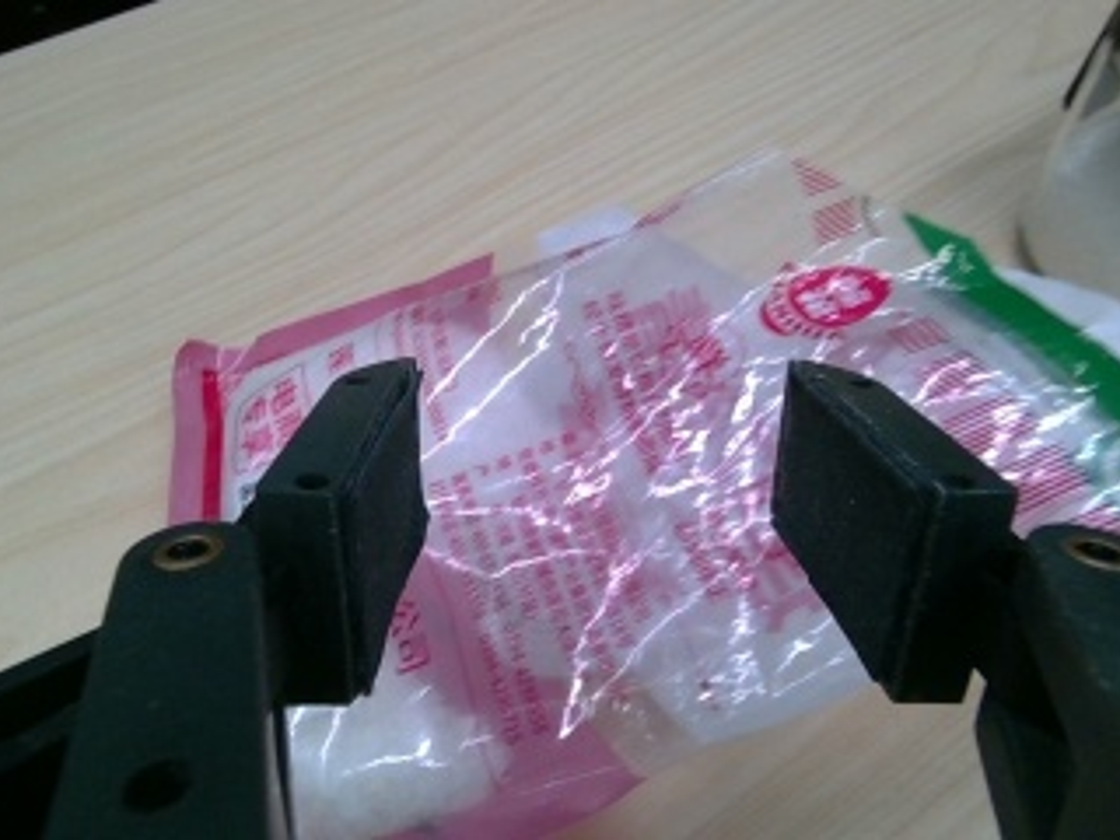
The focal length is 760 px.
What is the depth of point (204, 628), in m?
0.060
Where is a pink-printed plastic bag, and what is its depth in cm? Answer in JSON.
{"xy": [610, 638], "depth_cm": 15.1}
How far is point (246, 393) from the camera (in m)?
0.206
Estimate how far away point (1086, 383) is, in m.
0.140
